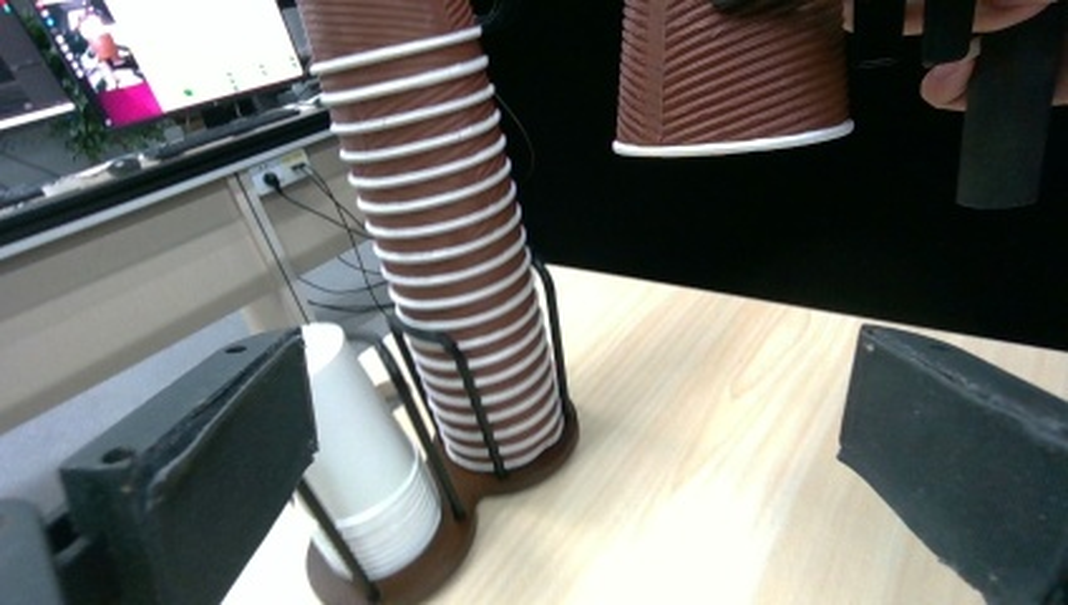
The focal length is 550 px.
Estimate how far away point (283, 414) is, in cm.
8.1
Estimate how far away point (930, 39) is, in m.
0.162
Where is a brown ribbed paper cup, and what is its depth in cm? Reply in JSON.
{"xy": [731, 74], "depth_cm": 17.8}
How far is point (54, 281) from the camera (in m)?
1.219
